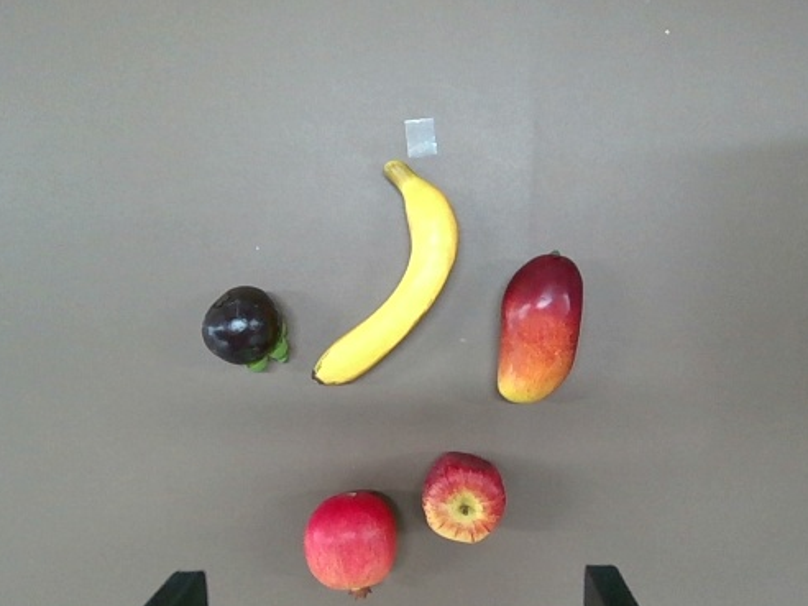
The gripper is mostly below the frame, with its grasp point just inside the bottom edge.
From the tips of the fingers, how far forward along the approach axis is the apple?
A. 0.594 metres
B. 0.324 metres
B. 0.324 metres
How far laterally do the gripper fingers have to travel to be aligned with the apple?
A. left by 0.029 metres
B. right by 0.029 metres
B. right by 0.029 metres
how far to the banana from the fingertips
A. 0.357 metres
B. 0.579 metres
A. 0.357 metres
